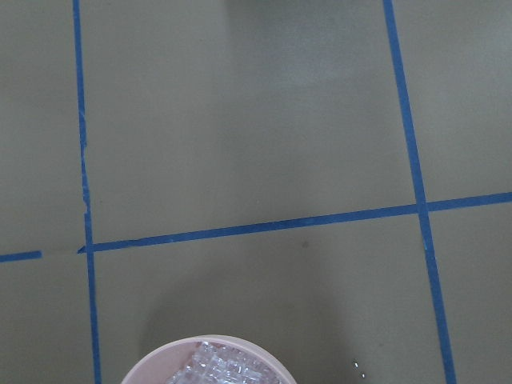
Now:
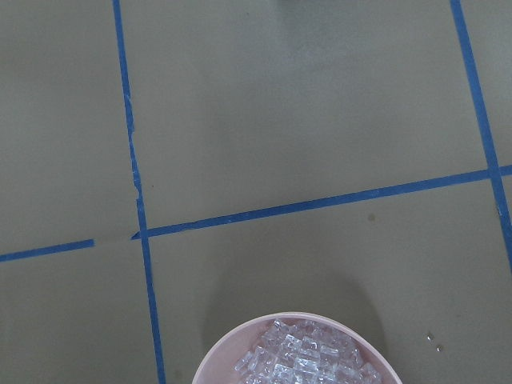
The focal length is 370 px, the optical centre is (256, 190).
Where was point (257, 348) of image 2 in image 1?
[186, 367]
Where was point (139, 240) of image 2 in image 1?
[84, 254]
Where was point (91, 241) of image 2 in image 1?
[39, 252]
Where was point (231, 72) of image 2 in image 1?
[182, 95]
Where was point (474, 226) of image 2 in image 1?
[400, 258]
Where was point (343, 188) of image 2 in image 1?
[280, 214]
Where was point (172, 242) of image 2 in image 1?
[116, 258]
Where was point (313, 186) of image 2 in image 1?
[252, 211]
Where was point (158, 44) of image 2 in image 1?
[115, 63]
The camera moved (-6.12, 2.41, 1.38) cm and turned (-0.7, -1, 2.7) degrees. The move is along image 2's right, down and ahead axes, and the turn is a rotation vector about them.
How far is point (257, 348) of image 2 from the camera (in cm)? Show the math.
In image 1: (186, 367)
Lens distortion: small
Corrected for the turn = (186, 367) rotated by (0.7, 1, -2.7) degrees = (201, 364)
Shift in x = 201 - 257 = -56 px
Pixels from centre = 201 - 256 = -55 px
Depth = (focal length * move right - pixels from centre * move ahead) / shift = (370 * (-6.12) - (-55) * 1.38) / (-56) = (-2264.4 - (-75.9)) / (-56) = -2188.5 / (-56) = 39.1 cm
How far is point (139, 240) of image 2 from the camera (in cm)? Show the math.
In image 1: (84, 254)
Lens distortion: small
Corrected for the turn = (84, 254) rotated by (0.7, 1, -2.7) degrees = (95, 257)
Shift in x = 95 - 139 = -44 px
Pixels from centre = 95 - 256 = -161 px
Depth = (focal length * move right - pixels from centre * move ahead) / shift = (370 * (-6.12) - (-161) * 1.38) / (-44) = (-2264.4 - (-222.18)) / (-44) = -2042.22 / (-44) = 46.4 cm
